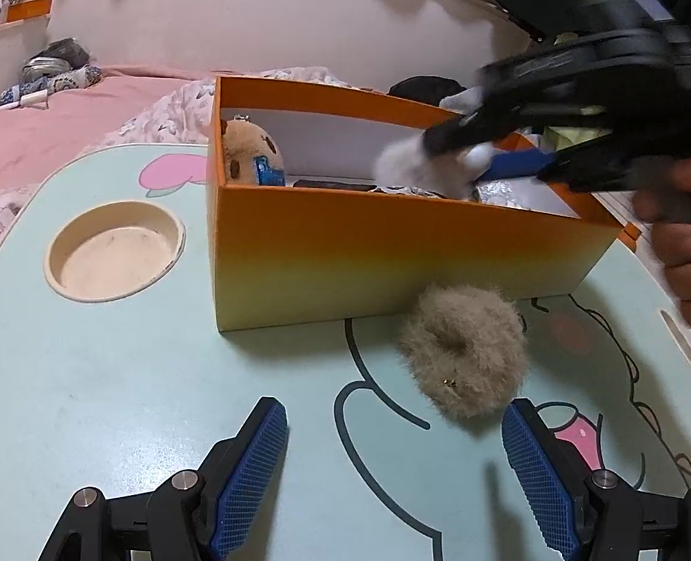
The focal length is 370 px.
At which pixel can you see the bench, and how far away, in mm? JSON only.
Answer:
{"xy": [92, 387], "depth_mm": 107}

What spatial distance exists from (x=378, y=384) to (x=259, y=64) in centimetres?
134.5

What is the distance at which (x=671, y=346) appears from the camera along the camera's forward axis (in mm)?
241

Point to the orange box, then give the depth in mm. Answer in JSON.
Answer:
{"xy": [394, 260], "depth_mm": 150}

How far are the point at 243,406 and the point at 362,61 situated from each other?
4.518 feet

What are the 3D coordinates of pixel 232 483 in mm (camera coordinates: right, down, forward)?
(-28, 47, 76)

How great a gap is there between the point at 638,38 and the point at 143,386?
225 millimetres

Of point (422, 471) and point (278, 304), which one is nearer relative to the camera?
point (422, 471)

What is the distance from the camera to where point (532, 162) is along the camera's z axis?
19.8cm

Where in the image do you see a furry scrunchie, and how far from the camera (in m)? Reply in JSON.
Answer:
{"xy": [464, 354], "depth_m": 0.134}

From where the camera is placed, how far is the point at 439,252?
15.5 cm

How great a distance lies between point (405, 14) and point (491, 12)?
1.118 ft

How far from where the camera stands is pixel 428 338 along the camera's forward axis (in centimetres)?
15.0

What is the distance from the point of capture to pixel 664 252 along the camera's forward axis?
110mm

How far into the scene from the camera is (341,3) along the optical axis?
3.413 ft

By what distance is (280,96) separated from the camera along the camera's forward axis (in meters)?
0.192

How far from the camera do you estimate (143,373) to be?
11.8 cm

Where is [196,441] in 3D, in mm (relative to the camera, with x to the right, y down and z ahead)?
(-50, 51, 107)

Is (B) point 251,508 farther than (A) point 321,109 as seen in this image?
No

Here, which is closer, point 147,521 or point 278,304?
point 147,521
